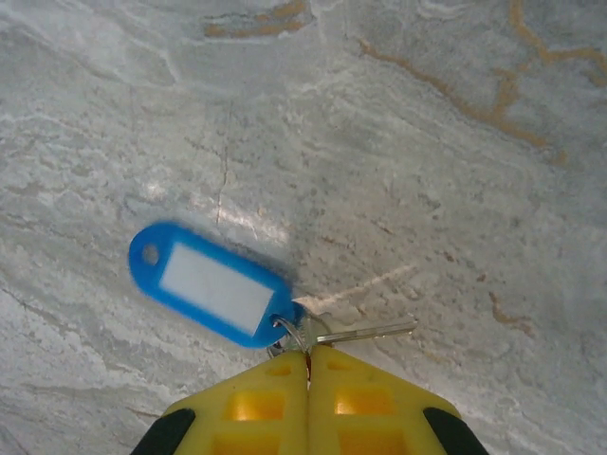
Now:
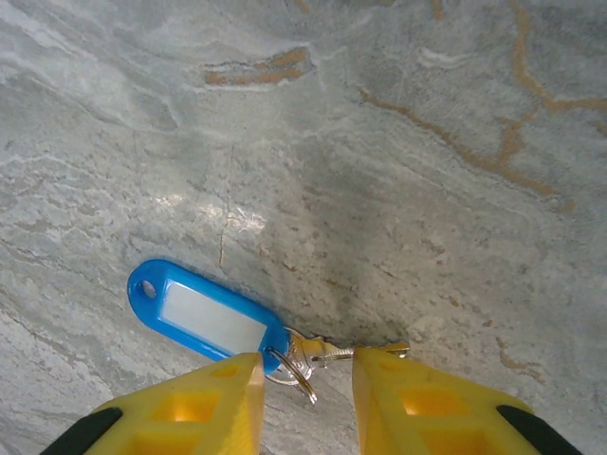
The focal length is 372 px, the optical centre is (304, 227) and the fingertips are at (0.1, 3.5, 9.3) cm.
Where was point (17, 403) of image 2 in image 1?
[5, 378]
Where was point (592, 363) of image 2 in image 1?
[580, 315]
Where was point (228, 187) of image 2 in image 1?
[226, 144]
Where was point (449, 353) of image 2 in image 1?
[443, 309]
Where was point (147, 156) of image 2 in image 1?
[144, 113]
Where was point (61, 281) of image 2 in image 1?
[52, 247]
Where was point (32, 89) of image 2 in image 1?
[24, 43]
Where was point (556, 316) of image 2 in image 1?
[547, 268]
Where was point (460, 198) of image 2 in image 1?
[456, 151]
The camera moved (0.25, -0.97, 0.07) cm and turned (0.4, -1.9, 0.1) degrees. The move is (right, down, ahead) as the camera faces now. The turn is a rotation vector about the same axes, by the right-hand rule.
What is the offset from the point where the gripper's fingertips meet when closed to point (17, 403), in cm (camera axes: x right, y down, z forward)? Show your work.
In image 1: (5, 378)
Lens distortion: small
Corrected for the turn = (5, 378) rotated by (-0.4, 1.9, -0.1) degrees = (24, 378)
Parallax in y = 378 - 403 = -25 px
Pixels from centre = 378 - 227 = 151 px
Depth = (focal length · move down - pixels from centre · move ahead) / parallax = (372 · (-0.97) - 151 · 0.07) / (-25) = (-360.84 - 10.57) / (-25) = -371.41 / (-25) = 14.9 cm
Right of the camera ≈ -11.7 cm
Down from the camera ≈ 7.1 cm
From the fingertips = (right, down, depth) - fingertips = (-11.7, 7.1, 14.9) - (0.1, 3.5, 9.3) = (-11.8, 3.6, 5.6) cm
Between the fingers? no
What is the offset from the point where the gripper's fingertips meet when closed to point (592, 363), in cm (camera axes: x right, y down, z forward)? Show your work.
In image 1: (580, 315)
Lens distortion: small
Corrected for the turn = (580, 315) rotated by (-0.4, 1.9, -0.1) degrees = (600, 320)
Parallax in y = 320 - 363 = -43 px
Pixels from centre = 320 - 227 = 93 px
Depth = (focal length · move down - pixels from centre · move ahead) / parallax = (372 · (-0.97) - 93 · 0.07) / (-43) = (-360.84 - 6.51) / (-43) = -367.35 / (-43) = 8.5 cm
Right of the camera = (x - centre x) · depth / focal length = (592 - 304) · 8.5 / 372 = 6.6 cm
Down from the camera = (y - centre y) · depth / focal length = (363 - 227) · 8.5 / 372 = 3.1 cm
From the fingertips = (right, down, depth) - fingertips = (6.6, 3.1, 8.5) - (0.1, 3.5, 9.3) = (6.5, -0.4, -0.8) cm
Between the fingers? no
